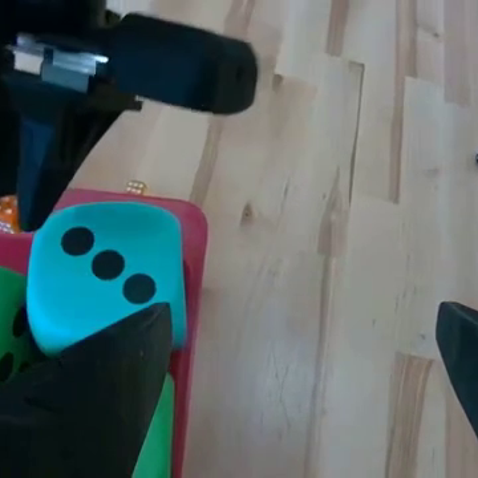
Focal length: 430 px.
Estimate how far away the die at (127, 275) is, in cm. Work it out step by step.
True size ≈ 7.7 cm
Opposite edges: (28, 281), (182, 272)
Size in pixels = sqrt((182 - 28)^2 + (281 - 272)^2) = 154 px
Depth = focal length * true size / size in pixels = 430 * 7.7 / 154 = 21.5 cm
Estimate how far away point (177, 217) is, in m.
0.257
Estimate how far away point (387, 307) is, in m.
0.336
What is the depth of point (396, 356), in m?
0.321
